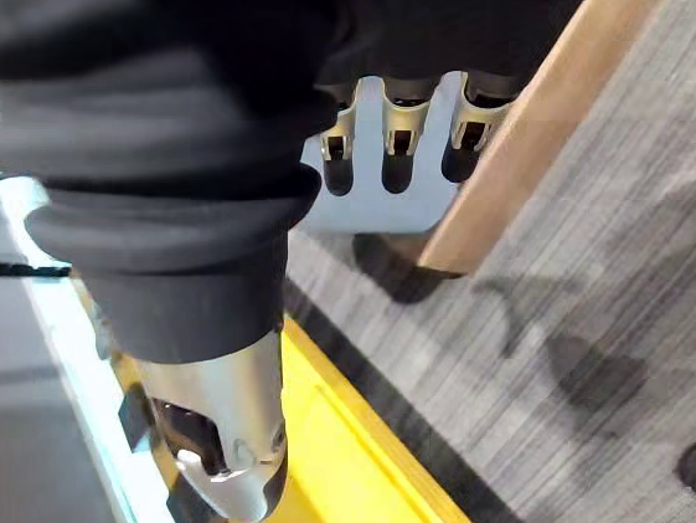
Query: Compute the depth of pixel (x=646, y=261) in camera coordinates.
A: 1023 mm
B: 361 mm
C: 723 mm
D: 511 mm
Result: D
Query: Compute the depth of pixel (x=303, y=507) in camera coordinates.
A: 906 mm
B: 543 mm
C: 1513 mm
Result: B
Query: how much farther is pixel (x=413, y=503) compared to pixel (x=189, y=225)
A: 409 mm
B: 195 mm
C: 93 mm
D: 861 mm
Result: A
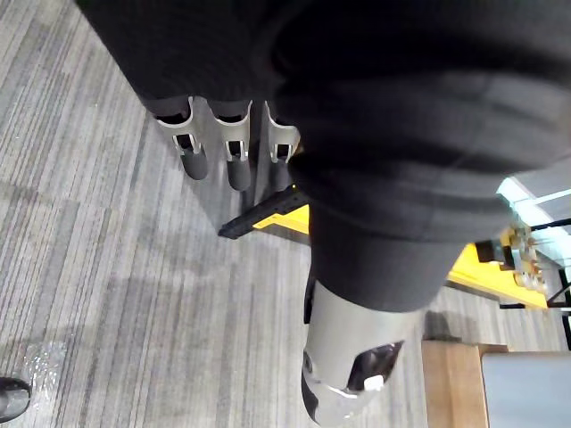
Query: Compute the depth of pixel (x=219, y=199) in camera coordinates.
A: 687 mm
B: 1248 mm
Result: A
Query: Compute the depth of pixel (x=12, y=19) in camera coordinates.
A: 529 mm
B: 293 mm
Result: A
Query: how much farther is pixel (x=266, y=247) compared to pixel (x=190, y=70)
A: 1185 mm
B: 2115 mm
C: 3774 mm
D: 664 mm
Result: D
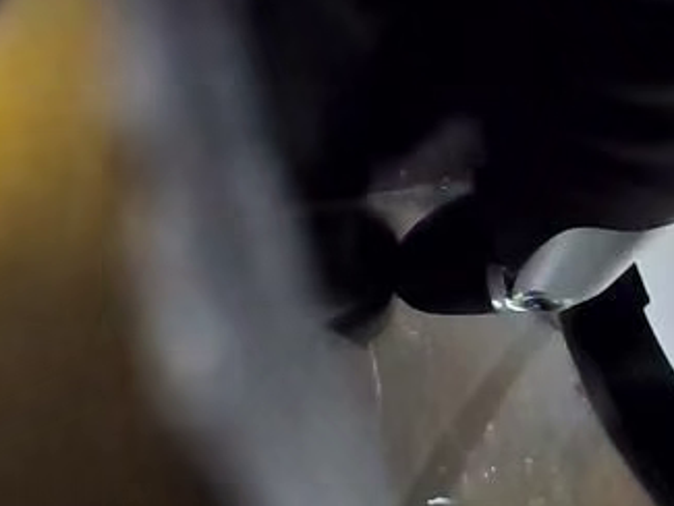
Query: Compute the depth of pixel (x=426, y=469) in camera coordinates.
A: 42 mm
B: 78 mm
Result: B
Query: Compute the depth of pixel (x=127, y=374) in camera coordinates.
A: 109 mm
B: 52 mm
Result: B
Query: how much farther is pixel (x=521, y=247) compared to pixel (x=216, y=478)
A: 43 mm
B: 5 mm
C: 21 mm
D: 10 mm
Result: C
